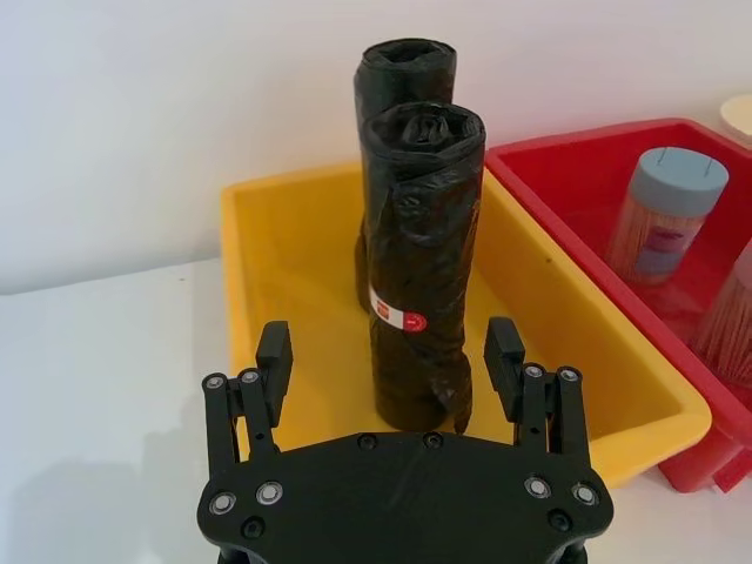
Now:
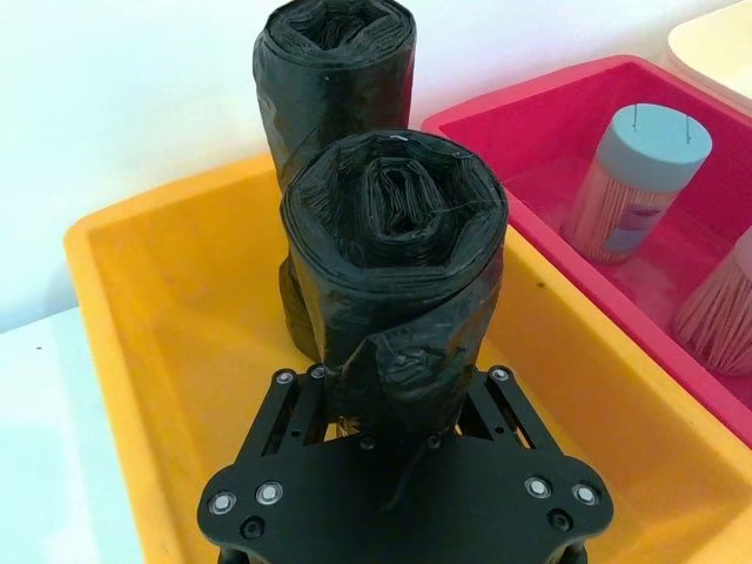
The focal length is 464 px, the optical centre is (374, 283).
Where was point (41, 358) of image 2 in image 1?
[181, 288]
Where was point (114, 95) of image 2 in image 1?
[270, 106]
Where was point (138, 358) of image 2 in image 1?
[249, 275]
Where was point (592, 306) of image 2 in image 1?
[586, 277]
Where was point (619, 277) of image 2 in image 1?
[649, 297]
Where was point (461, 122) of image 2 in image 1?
[517, 154]
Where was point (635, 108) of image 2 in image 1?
[664, 150]
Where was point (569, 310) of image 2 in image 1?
[567, 279]
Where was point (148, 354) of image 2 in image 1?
[254, 286]
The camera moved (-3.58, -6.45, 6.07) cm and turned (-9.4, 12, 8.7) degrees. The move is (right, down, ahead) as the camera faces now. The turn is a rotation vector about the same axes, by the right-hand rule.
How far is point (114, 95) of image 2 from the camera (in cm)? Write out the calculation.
Match in image 1: (270, 106)
Lens distortion: small
With the camera's turn undone = (270, 106) rotated by (9.4, -12, -8.7) degrees = (110, 22)
Parallax in y = 22 - 95 = -73 px
Pixels from centre = 22 - 283 = -261 px
Depth = (focal length × move down - pixels from centre × move ahead) / parallax = (464 × (-6.45) - (-261) × 6.07) / (-73) = (-2992.8 - (-1584.27)) / (-73) = -1408.53 / (-73) = 19.3 cm
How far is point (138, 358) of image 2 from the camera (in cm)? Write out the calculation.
Match in image 1: (249, 275)
Lens distortion: small
With the camera's turn undone = (249, 275) rotated by (9.4, -12, -8.7) degrees = (128, 223)
Parallax in y = 223 - 358 = -135 px
Pixels from centre = 223 - 283 = -60 px
Depth = (focal length × move down - pixels from centre × move ahead) / parallax = (464 × (-6.45) - (-60) × 6.07) / (-135) = (-2992.8 - (-364.2)) / (-135) = -2628.6 / (-135) = 19.5 cm
